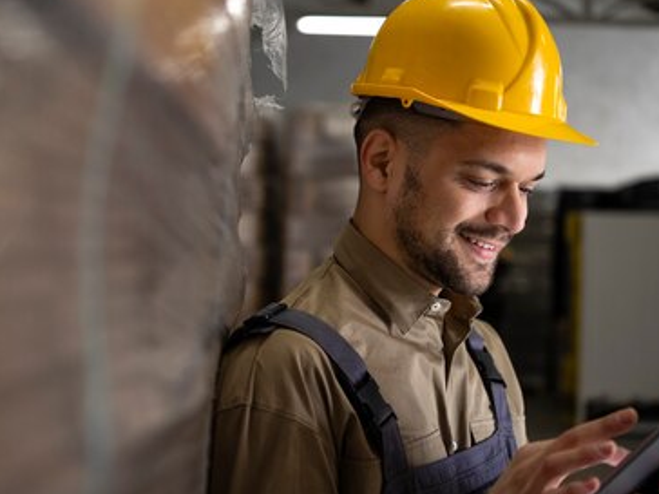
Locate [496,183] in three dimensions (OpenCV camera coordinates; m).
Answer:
(0.23, -0.09, 1.29)

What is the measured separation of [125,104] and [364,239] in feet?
2.52

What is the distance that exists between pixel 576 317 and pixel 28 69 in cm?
740

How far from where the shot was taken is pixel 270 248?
4.53 m

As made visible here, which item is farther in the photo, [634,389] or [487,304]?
[487,304]

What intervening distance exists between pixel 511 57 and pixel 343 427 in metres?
0.57

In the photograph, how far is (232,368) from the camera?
3.59 feet

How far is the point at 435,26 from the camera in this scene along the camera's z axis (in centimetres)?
134

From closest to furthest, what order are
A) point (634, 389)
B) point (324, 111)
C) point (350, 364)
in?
point (350, 364), point (324, 111), point (634, 389)

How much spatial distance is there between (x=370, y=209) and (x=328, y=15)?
6914 mm

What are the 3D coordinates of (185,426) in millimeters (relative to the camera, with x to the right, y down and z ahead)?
(-128, 160, 835)

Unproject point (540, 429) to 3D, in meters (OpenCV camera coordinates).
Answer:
(1.68, 1.46, 7.40)

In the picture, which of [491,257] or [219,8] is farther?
[491,257]

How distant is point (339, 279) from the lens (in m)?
1.35

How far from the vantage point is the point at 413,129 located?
1311 mm

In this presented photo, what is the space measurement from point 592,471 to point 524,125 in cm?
382

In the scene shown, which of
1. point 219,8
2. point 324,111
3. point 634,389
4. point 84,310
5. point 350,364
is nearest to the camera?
point 84,310

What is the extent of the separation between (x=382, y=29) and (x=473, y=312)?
0.45 metres

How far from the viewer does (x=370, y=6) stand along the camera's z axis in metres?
8.54

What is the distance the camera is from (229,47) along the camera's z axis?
853mm

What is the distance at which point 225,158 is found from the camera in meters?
0.89

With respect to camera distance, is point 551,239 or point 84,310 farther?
point 551,239

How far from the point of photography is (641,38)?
12297 mm
